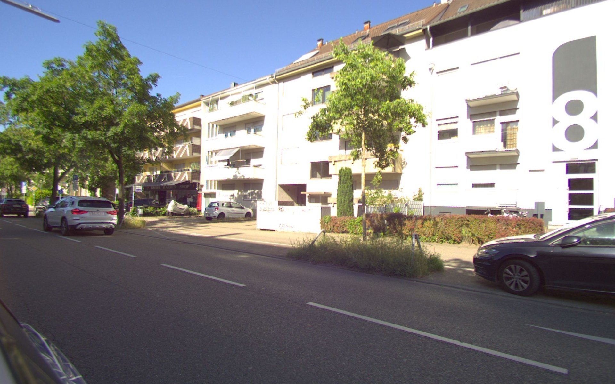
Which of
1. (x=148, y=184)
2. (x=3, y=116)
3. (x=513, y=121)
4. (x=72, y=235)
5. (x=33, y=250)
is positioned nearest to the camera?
(x=33, y=250)

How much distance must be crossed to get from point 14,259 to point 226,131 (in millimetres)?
24422

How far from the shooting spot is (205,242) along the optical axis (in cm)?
1307

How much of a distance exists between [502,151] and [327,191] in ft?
36.2

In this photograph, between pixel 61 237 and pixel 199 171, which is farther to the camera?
pixel 199 171

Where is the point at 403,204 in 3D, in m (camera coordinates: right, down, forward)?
(5.25, 0.66, 16.71)

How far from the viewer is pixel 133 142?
17.6m

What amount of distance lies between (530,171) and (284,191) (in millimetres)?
17204

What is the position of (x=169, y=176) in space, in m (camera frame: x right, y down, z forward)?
(-14.51, -1.54, 34.96)

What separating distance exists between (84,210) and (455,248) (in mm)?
14119

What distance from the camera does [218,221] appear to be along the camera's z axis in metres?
23.1

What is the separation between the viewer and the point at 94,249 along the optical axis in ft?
32.6

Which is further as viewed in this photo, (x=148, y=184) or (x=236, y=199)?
(x=148, y=184)

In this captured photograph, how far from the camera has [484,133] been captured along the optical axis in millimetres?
17438

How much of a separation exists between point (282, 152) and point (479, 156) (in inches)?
580

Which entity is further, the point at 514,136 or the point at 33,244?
the point at 514,136

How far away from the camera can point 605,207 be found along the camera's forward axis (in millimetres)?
13920

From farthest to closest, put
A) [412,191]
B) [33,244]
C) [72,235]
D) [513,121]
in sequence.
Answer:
1. [412,191]
2. [513,121]
3. [72,235]
4. [33,244]

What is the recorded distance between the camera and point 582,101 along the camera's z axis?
14575 mm

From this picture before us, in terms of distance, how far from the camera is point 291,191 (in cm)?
2781

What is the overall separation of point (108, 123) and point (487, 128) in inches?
815

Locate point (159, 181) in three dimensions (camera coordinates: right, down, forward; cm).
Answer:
(-1633, -103, 3646)

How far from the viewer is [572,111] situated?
1476cm
